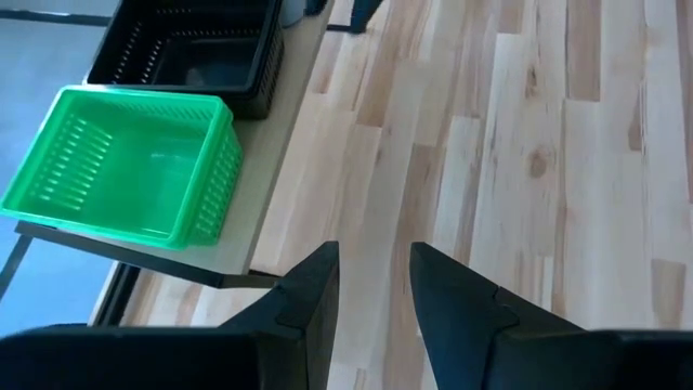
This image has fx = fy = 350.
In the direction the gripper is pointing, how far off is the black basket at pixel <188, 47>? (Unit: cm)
33 cm.

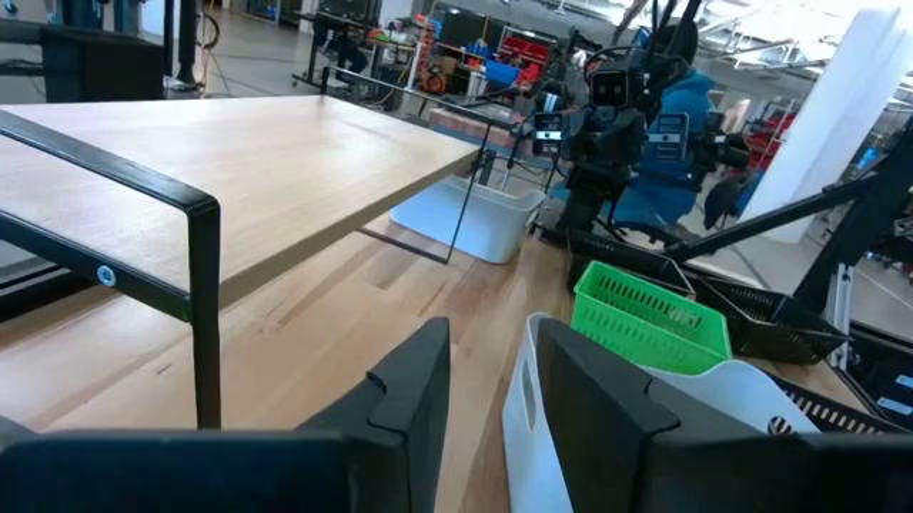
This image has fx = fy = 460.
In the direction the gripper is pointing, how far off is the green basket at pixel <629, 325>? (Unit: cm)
31 cm.

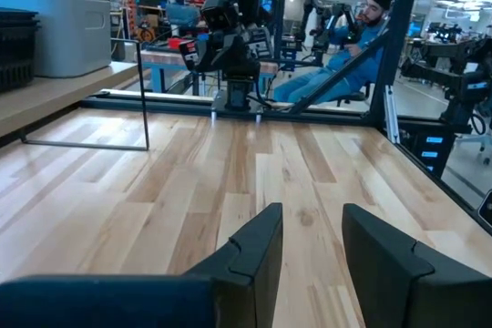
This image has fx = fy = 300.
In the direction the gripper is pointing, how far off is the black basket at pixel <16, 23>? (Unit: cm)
19 cm.

